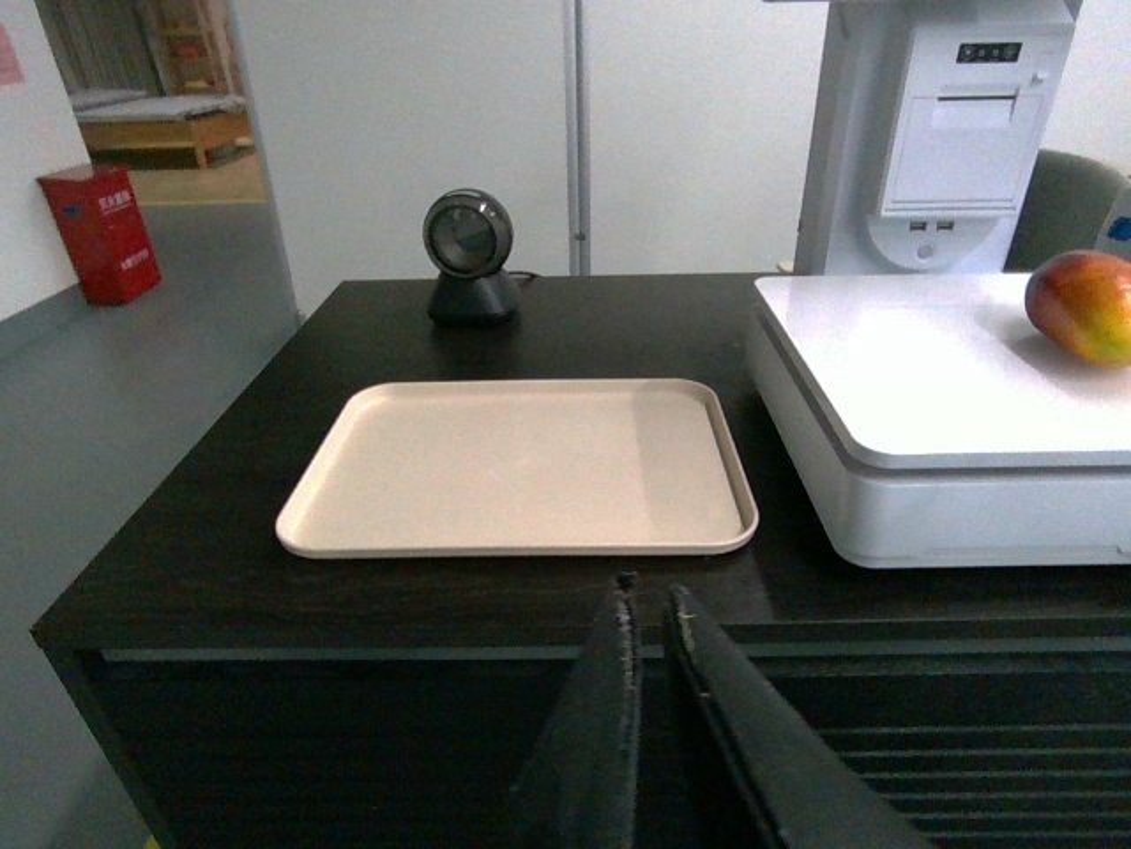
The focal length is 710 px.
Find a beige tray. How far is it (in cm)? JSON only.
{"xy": [500, 467], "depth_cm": 50.9}
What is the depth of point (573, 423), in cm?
55.9
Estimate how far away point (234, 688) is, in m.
0.400
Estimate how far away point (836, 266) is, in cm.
66.4
